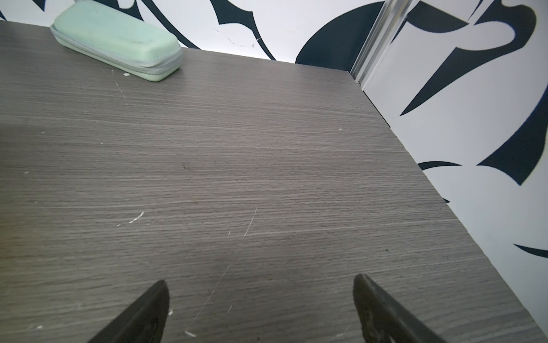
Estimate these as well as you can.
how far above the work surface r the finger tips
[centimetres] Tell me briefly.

I'd estimate 5.2cm.

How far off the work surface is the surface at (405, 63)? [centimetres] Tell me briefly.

Its height is 6.0cm.

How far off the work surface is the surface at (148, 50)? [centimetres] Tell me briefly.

It's 3.9cm up.

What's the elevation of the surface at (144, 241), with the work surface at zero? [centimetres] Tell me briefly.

It's 0.0cm up.

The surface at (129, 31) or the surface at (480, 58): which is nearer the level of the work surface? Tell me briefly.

The surface at (129, 31) is lower.

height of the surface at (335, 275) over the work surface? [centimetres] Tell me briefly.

Its height is 0.0cm.

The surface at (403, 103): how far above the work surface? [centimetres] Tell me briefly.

It's 1.5cm up.

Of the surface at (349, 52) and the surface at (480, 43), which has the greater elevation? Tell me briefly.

It's the surface at (480, 43).

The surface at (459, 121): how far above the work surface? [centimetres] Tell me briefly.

It's 4.8cm up.

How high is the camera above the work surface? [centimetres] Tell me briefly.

The camera is at 15.5cm.

